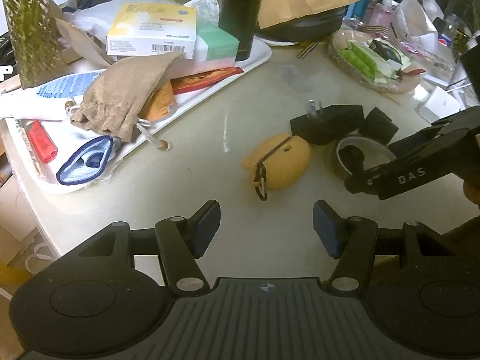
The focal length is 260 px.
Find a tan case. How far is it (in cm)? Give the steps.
Position in the image: (281, 163)
Opposite edges: (263, 141), (294, 183)
Apparent size = √((294 - 263)² + (183 - 141)²) = 52 px
Physical size ≈ 5.2 cm
Distance = focal length · physical size / apparent size = 260 · 5.2 / 52 = 26.0 cm
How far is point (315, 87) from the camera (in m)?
0.428
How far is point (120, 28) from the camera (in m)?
0.257
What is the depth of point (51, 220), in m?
0.190
